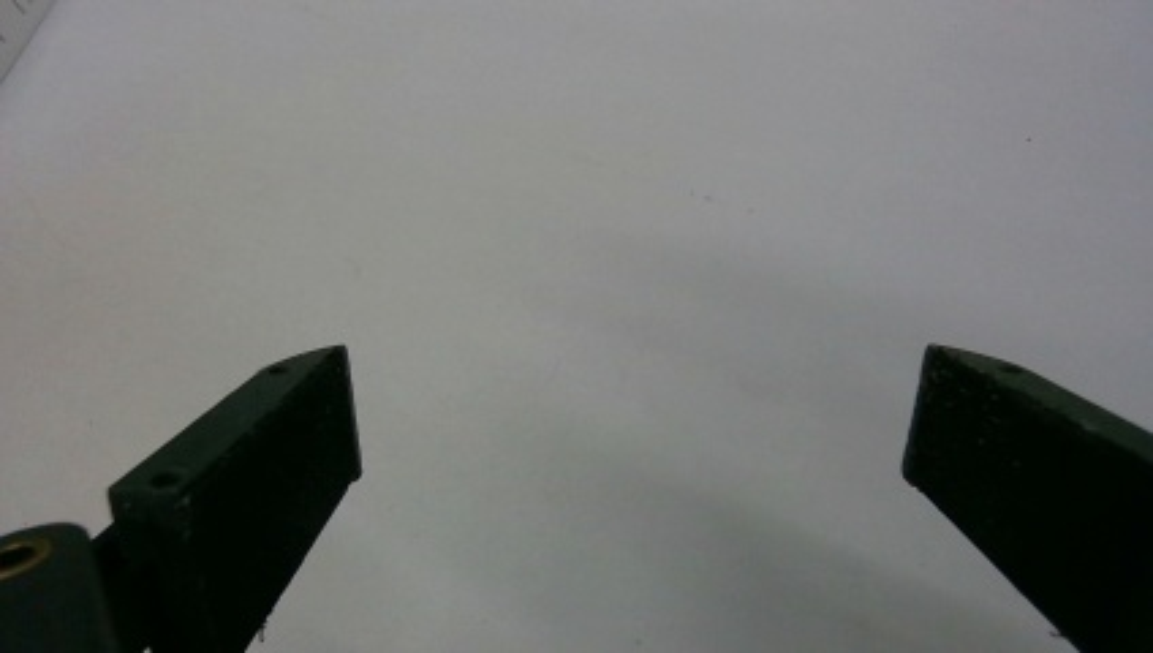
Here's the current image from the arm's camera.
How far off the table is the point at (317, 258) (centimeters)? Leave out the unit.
0.0
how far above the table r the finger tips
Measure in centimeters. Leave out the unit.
3.9
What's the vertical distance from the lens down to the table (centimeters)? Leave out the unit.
13.3
